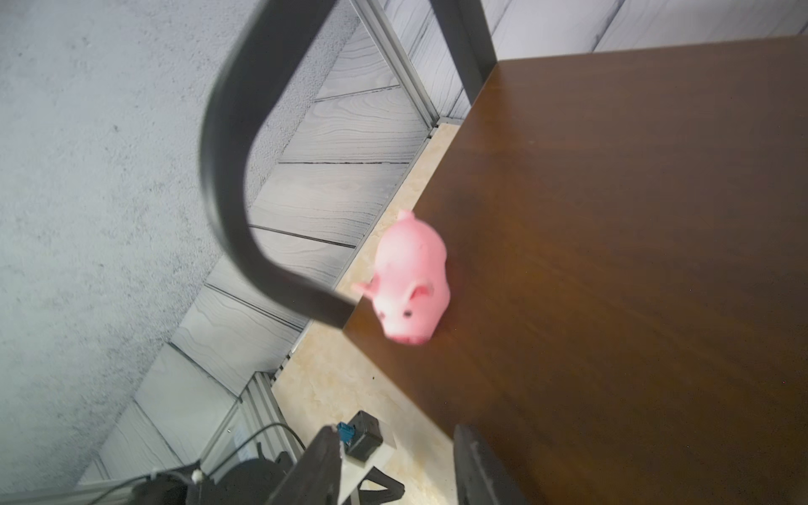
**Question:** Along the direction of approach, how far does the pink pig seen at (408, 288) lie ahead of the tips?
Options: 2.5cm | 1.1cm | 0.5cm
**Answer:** 2.5cm

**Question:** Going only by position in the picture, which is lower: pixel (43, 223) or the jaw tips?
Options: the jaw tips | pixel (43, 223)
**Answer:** the jaw tips

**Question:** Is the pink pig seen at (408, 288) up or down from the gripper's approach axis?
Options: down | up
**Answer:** up

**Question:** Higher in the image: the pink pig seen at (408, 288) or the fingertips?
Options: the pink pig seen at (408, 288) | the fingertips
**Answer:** the pink pig seen at (408, 288)

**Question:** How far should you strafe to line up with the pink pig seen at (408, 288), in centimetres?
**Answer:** Left 0.2cm.

